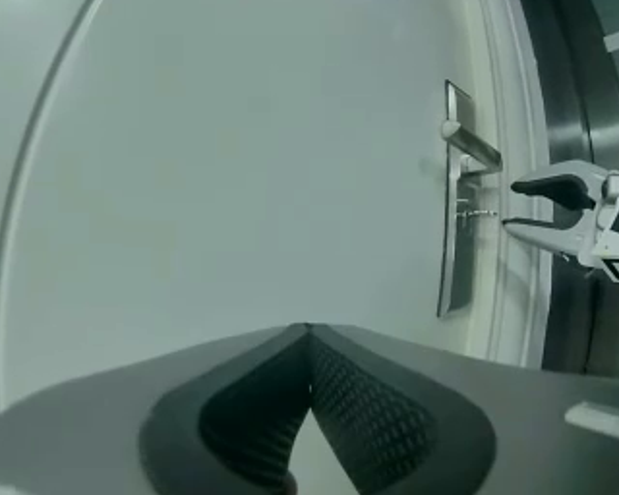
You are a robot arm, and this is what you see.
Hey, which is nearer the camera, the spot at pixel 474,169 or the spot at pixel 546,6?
The spot at pixel 474,169.
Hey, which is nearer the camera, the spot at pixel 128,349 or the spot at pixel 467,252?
The spot at pixel 128,349.
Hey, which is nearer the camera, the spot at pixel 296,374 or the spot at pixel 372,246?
The spot at pixel 296,374.
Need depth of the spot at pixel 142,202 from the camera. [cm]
Roughly 19cm.
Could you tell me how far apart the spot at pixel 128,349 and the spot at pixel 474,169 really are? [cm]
Roughly 42cm.
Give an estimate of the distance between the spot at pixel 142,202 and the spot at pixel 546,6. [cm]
Roughly 98cm.
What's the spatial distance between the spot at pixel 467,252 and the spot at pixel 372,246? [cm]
Roughly 17cm.
